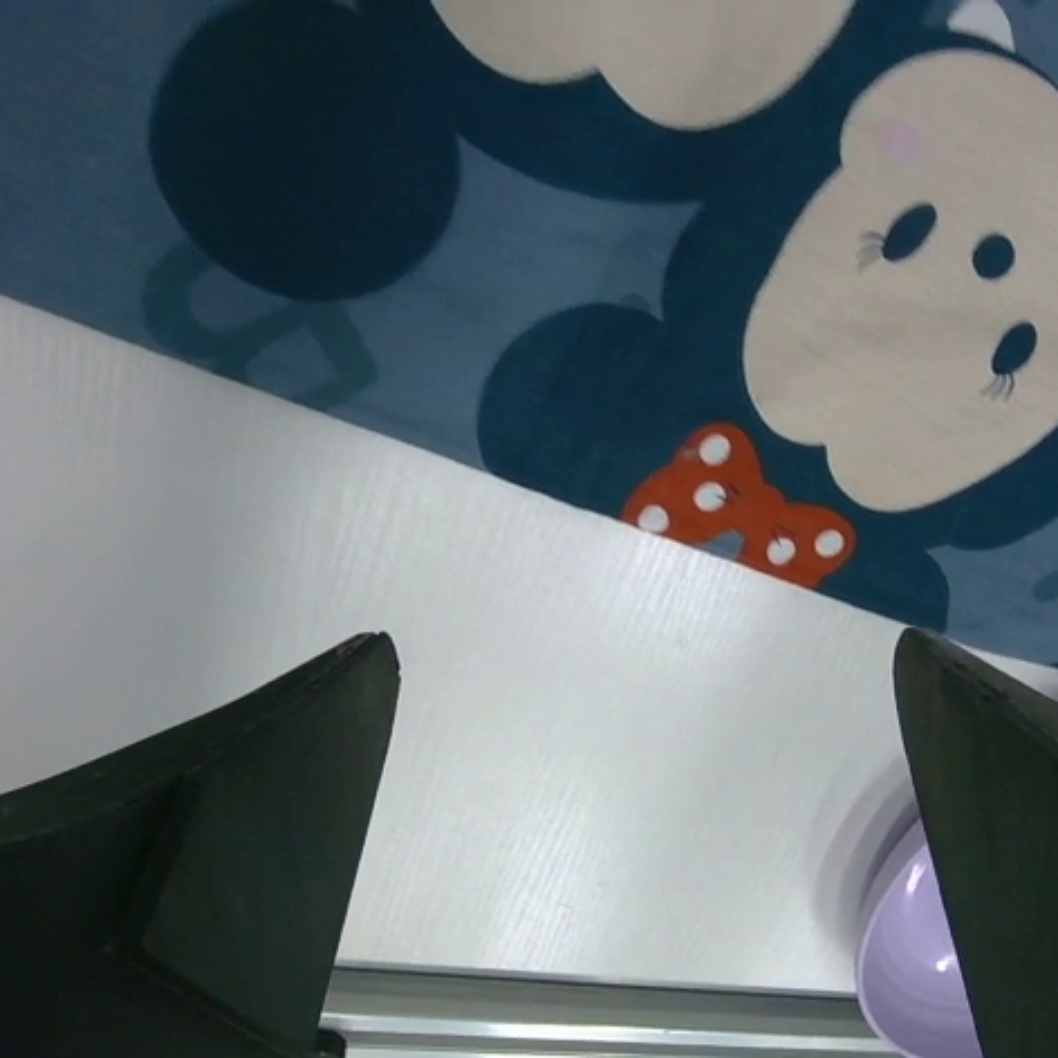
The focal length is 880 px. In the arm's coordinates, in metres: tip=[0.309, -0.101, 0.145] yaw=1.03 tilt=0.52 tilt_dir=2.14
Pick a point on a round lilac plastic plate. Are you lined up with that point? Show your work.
Round lilac plastic plate: pixel (911, 980)
Where the gripper would land: (542, 437)
Offset right in the image ≈ 0.160 m
Offset up in the image ≈ -0.284 m
Image right, in the arm's axes = (cos(yaw), sin(yaw)) = (cos(1.03), sin(1.03)) = (0.515, 0.857)
Image up, in the arm's axes = (-sin(yaw), cos(yaw)) = (-0.857, 0.515)
Move = offset right · image right + offset up · image up = 0.160 · (0.515, 0.857) + (-0.284) · (-0.857, 0.515) = (0.326, -0.009) m
Target = tip + move = (0.309, -0.101) + (0.326, -0.009) = (0.635, -0.110) m
Length of the move = √(0.326² + (-0.009)²) = 0.326 m
Lined up (within 0.02 m)? 0.326 ≥ 0.02, so no
